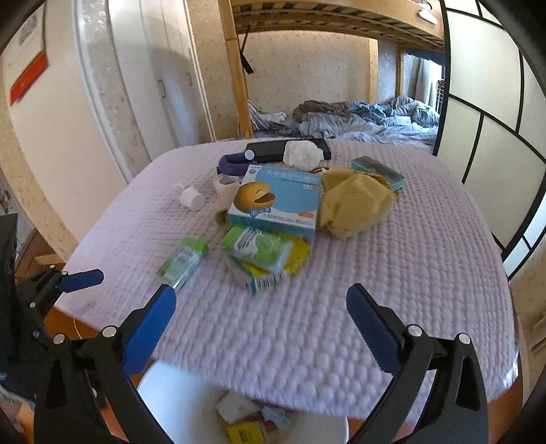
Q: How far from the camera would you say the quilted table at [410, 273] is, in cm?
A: 18.6 centimetres
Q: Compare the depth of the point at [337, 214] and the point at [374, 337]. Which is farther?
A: The point at [337, 214]
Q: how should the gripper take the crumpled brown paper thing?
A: Gently, with a light squeeze.
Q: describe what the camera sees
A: Two dark gripper fingers reach over a pale patterned table with a pile of small boxes, packets and crumpled paper, with a white bin below and a wooden-framed bunk or shelf behind.
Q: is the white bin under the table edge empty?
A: No, there are a few items lying in the bottom of it.
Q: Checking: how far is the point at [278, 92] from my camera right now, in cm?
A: 224.3 centimetres
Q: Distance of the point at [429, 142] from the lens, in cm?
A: 116.0 centimetres
